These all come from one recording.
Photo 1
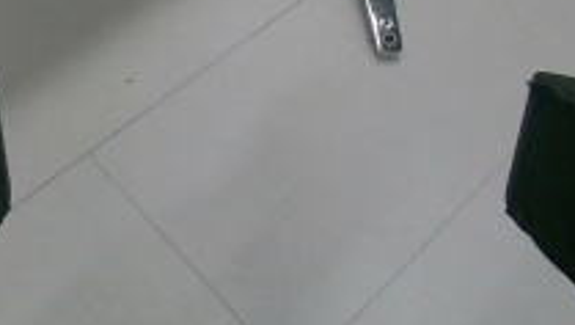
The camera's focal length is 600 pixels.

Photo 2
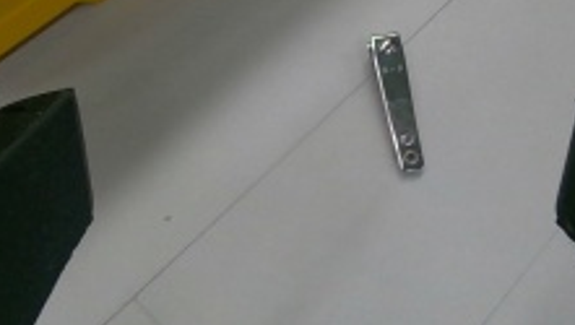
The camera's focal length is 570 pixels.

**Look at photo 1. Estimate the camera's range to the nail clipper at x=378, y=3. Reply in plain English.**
Looks like 222 mm.

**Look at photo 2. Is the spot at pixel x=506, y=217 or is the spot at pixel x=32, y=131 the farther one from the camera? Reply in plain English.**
The spot at pixel x=506, y=217, I'd say.

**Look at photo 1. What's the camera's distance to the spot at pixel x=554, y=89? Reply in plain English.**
The camera is 90 mm from the spot at pixel x=554, y=89.

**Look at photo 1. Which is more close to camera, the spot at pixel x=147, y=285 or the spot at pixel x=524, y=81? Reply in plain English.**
The nearer one is the spot at pixel x=147, y=285.

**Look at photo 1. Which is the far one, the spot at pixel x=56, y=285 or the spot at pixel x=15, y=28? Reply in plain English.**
I think the spot at pixel x=15, y=28.

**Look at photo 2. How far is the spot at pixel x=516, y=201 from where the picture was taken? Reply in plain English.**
209 mm or so.

